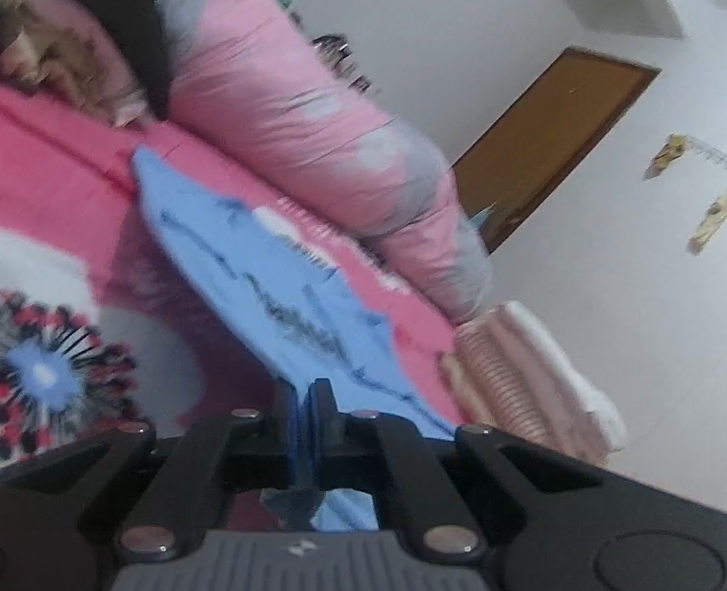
closest to lens, pixel (x=686, y=241) or pixel (x=624, y=155)	Pixel (x=686, y=241).
closest to lens, pixel (x=673, y=309) or pixel (x=620, y=23)	Pixel (x=673, y=309).
closest to lens, pixel (x=157, y=348) or pixel (x=175, y=39)	Pixel (x=157, y=348).
pixel (x=572, y=341) z-depth	1.8 m.
pixel (x=157, y=348) distance from pixel (x=686, y=241)	1.9 m.
